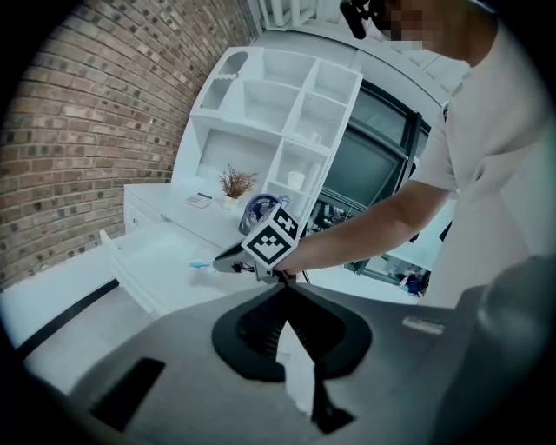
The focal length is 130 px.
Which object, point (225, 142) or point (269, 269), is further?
point (225, 142)

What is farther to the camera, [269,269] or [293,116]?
[293,116]

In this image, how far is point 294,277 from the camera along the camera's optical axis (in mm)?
273

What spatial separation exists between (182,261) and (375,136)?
1841 mm

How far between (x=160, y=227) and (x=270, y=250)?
21.07 inches

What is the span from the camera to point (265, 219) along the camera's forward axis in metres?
0.201

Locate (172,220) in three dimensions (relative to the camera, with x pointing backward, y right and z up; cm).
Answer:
(-44.7, -43.9, 0.5)

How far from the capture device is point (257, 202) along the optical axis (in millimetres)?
538

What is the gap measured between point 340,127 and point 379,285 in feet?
5.915

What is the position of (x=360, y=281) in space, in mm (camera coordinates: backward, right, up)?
(-1321, 945, -702)

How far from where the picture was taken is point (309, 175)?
0.891 meters

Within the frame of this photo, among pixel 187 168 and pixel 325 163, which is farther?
pixel 187 168

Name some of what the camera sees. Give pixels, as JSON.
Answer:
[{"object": "drawer", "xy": [148, 257]}]

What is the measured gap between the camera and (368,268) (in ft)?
5.230

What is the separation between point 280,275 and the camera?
0.827ft

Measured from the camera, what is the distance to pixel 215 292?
36.5 centimetres

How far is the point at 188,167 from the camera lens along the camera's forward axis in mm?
883

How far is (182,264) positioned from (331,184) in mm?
1384
